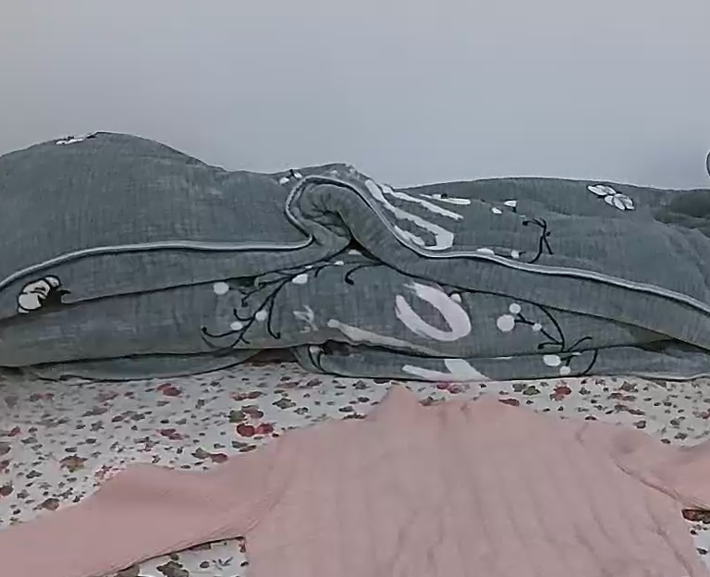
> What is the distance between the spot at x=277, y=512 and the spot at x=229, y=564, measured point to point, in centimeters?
6.6 centimeters
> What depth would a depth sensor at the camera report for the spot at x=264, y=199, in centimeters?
77.1 centimeters
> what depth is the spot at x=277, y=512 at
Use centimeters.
45.2 centimeters
